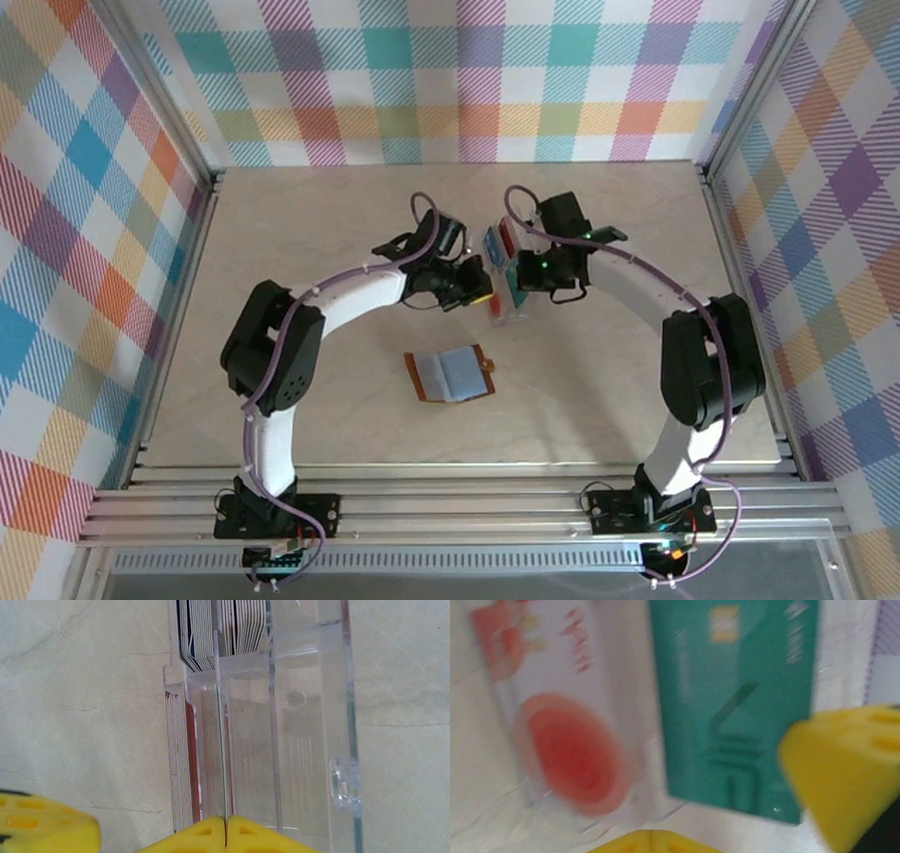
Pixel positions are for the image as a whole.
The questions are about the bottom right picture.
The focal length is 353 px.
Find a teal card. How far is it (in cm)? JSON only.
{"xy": [735, 733], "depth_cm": 12.8}
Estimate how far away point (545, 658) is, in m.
0.118
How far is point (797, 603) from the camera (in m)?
0.104
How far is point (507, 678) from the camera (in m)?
0.132
